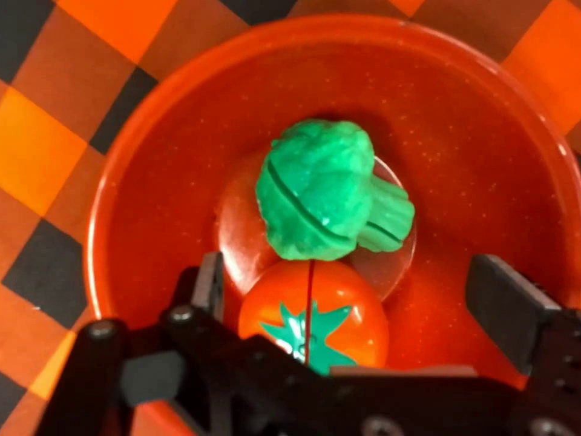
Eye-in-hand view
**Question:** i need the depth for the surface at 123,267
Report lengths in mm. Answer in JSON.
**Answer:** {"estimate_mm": 178}

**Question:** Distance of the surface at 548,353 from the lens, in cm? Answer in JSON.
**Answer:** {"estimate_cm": 10}

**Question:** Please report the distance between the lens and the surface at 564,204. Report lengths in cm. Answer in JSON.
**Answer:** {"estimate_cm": 15}

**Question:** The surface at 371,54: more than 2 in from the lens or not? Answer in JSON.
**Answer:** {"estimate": true}

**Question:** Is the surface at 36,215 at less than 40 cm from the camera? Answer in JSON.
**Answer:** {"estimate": true}

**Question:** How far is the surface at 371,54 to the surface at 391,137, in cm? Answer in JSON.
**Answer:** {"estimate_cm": 5}

